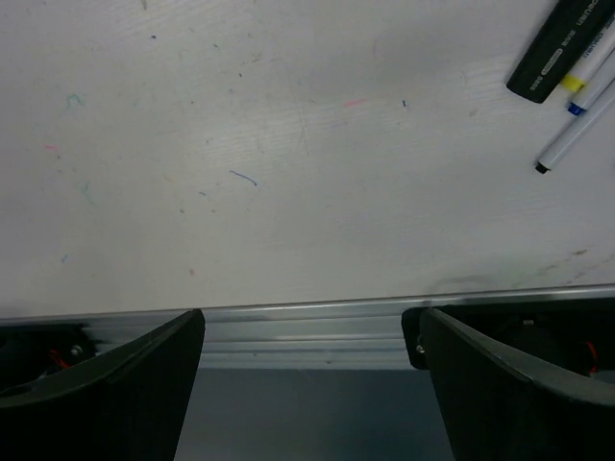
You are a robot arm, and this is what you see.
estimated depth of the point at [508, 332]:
294mm
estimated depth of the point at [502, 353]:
91mm
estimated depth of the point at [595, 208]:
252mm
